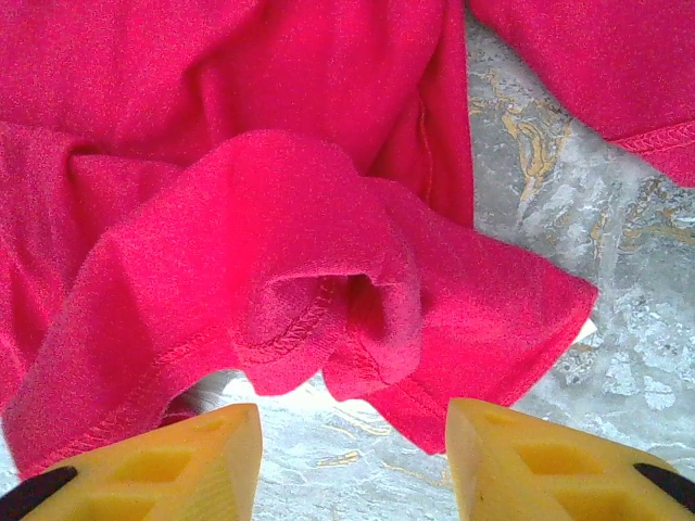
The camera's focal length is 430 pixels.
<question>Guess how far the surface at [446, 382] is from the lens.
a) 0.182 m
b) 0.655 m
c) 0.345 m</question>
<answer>a</answer>
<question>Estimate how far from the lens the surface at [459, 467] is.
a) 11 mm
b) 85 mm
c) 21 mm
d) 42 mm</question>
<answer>b</answer>
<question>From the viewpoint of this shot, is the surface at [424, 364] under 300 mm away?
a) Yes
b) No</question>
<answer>a</answer>
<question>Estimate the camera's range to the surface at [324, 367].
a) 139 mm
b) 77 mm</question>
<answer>a</answer>
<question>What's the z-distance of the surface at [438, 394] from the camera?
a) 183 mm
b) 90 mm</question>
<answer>a</answer>
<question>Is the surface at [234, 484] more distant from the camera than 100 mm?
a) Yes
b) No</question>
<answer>b</answer>
